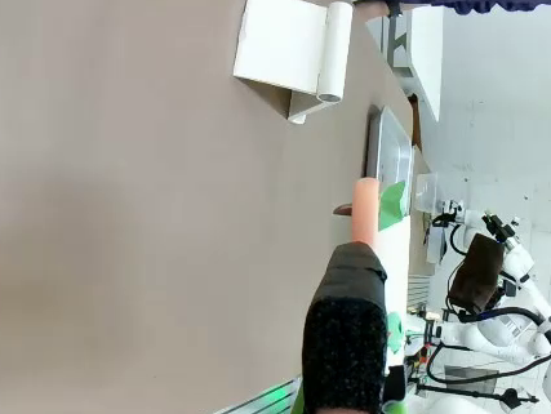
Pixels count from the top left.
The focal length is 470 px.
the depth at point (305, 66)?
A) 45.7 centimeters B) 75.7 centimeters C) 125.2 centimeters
A
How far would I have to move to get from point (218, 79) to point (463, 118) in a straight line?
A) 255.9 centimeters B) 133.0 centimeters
A
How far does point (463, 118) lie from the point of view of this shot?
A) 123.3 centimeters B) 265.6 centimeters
B
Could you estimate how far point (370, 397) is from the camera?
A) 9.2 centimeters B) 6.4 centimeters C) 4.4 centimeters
A
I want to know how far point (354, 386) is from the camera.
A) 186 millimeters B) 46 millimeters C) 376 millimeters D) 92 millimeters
D
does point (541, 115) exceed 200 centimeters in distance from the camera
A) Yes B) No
A
